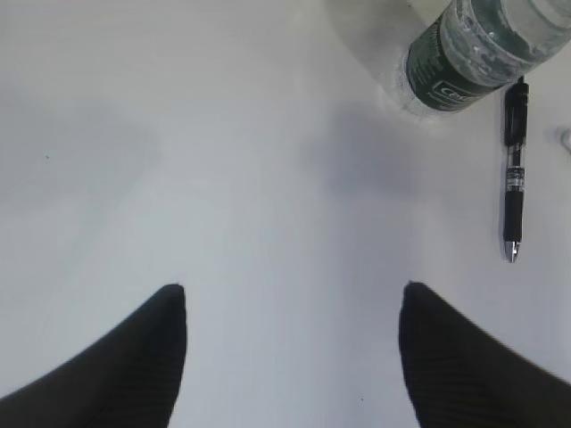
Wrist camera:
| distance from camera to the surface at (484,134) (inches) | 13.6 |
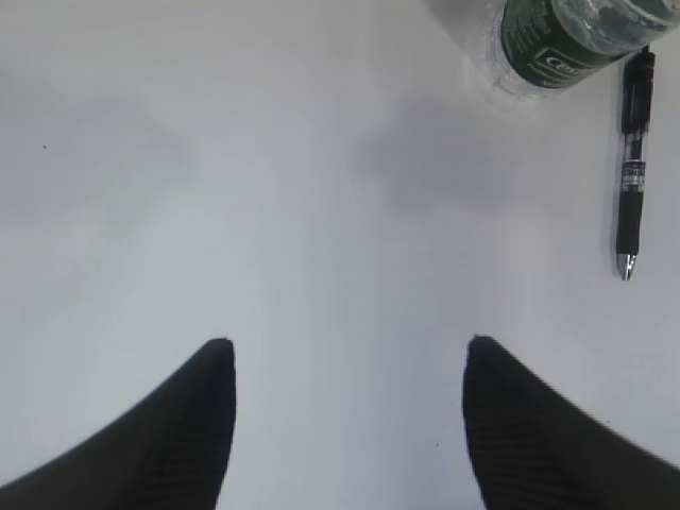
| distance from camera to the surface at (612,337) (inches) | 12.8 |
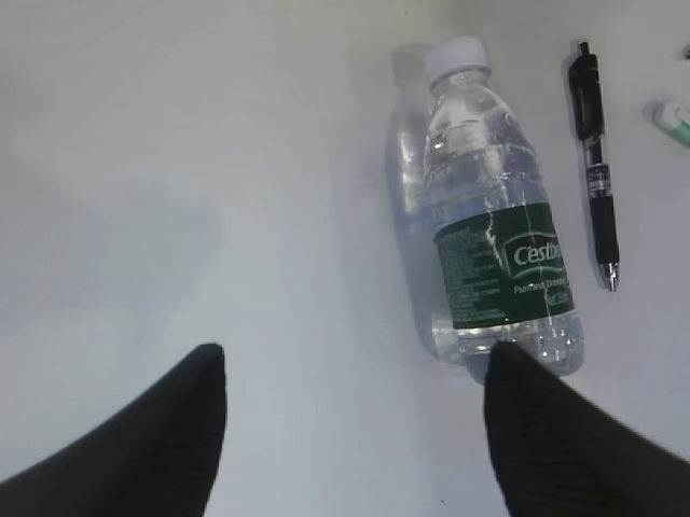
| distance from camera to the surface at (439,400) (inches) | 11.7 |
